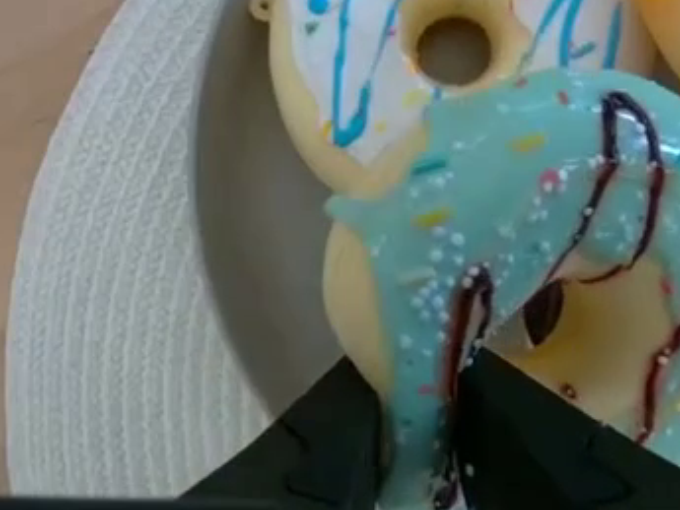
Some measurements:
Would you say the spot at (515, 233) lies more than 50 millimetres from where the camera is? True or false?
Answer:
True
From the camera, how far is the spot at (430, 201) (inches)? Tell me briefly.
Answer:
From the viewpoint of this photo, the spot at (430, 201) is 3.2 inches away.
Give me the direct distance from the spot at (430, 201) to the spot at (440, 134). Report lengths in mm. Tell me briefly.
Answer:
As the crow flies, the spot at (430, 201) to the spot at (440, 134) is 10 millimetres.
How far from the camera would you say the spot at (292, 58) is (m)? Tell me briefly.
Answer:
The depth of the spot at (292, 58) is 0.128 metres.
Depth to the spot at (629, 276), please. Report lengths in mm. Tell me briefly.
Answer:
The distance between the lens and the spot at (629, 276) is 97 millimetres.
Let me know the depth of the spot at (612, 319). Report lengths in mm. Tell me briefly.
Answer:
In camera coordinates, the spot at (612, 319) has a depth of 101 millimetres.
